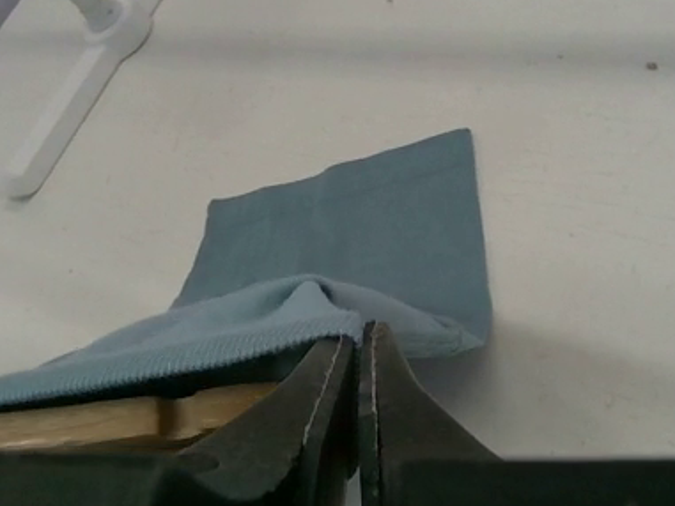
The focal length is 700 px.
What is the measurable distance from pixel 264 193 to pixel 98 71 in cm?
25.3

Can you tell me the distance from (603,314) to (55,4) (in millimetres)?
675

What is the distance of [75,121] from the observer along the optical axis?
2.035ft

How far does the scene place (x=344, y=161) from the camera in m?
0.456

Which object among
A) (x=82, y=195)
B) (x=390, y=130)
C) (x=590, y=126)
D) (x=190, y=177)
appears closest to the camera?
(x=590, y=126)

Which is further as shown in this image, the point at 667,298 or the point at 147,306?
the point at 147,306

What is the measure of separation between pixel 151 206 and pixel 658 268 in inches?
14.08

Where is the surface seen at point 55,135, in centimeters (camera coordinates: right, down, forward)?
(-23.9, -10.0, 61.0)

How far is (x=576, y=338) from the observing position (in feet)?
1.079

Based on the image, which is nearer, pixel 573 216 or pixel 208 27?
pixel 573 216

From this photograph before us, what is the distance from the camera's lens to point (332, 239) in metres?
0.429

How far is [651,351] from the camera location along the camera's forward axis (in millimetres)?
309

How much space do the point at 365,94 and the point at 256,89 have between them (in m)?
0.101

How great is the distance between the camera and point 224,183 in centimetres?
50.2

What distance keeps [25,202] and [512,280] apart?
437 millimetres

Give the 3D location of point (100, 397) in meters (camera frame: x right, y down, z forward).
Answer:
(-0.061, 0.037, 0.184)

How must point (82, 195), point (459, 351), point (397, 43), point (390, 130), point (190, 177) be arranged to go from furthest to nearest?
point (82, 195) → point (190, 177) → point (397, 43) → point (390, 130) → point (459, 351)

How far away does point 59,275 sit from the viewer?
53.8cm

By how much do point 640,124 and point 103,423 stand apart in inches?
12.35

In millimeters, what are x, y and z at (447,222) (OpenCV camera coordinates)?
(63, -18, 395)

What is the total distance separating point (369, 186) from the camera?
436 millimetres

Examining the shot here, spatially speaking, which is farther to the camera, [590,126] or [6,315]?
[6,315]

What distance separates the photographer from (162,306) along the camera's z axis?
470 millimetres
